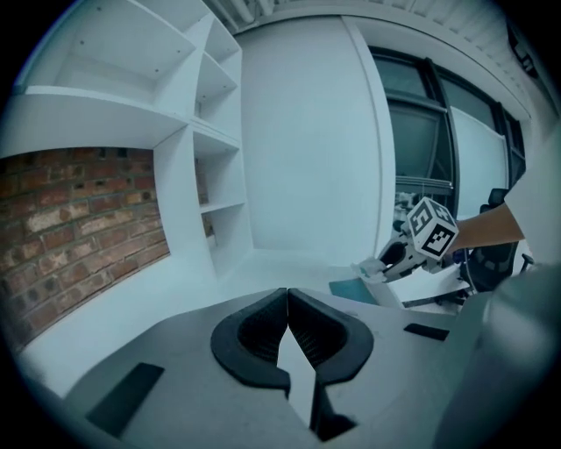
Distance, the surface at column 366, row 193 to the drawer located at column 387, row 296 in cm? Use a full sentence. A string stretched from the surface at column 366, row 193 to the drawer located at column 387, row 296 would measure 61.3cm.
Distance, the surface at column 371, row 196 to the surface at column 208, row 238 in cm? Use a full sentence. A string stretched from the surface at column 371, row 196 to the surface at column 208, row 238 would measure 99.3cm.
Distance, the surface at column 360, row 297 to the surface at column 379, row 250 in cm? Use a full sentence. A string stretched from the surface at column 360, row 297 to the surface at column 379, row 250 would measure 55.3cm.
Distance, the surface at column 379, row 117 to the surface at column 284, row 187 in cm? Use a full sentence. A string stretched from the surface at column 379, row 117 to the surface at column 284, row 187 would measure 78.2cm.
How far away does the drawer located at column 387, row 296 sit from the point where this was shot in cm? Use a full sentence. The drawer located at column 387, row 296 has a depth from the camera of 34.4cm.
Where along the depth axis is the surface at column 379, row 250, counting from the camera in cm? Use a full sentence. The surface at column 379, row 250 sits 81.0cm from the camera.
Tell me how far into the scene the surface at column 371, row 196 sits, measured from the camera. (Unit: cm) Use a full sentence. The camera is separated from the surface at column 371, row 196 by 73.8cm.
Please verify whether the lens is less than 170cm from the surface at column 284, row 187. Yes
